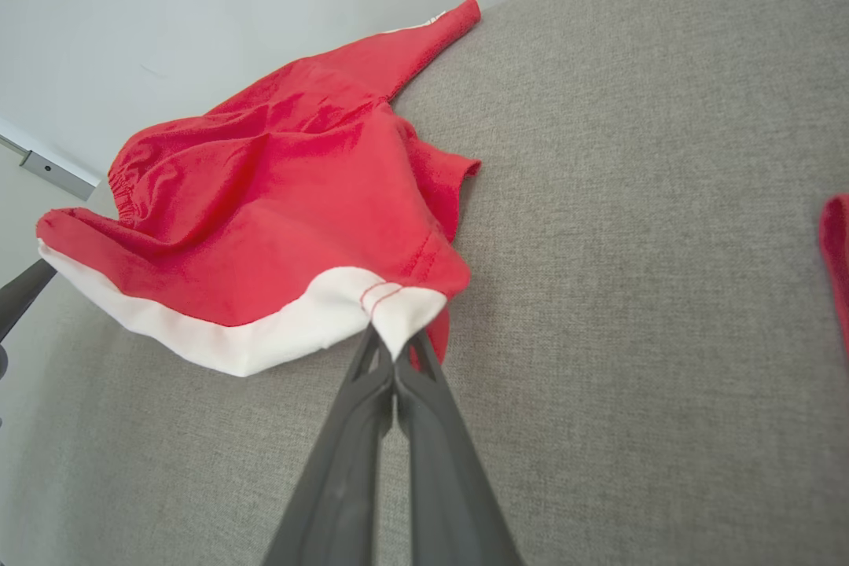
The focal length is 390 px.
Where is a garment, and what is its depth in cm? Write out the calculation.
Position in the image: (273, 244)
Endpoints: (97, 304), (477, 169)
Size in the image = √((477 − 97)² + (304 − 169)²) = 403 px
True size ≈ 20.2 cm
Distance = focal length × true size ÷ size in the image = 390 × 20.2 ÷ 403 = 19.5 cm
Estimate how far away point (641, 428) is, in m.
0.111
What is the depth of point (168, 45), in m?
0.510
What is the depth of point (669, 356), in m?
0.115
